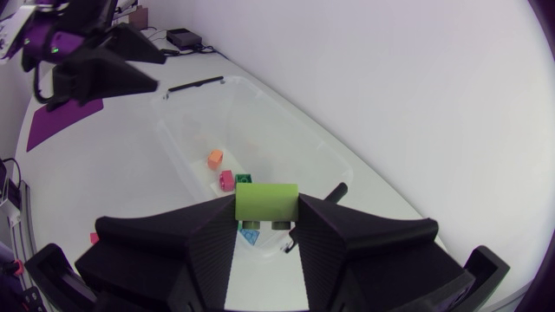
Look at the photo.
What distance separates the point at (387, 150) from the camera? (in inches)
19.8 in
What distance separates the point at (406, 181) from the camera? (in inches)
19.1 in
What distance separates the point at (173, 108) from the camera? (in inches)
11.8 in
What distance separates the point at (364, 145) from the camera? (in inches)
21.8 in
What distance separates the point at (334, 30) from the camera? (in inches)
18.5 in
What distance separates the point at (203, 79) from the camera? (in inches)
26.1 in
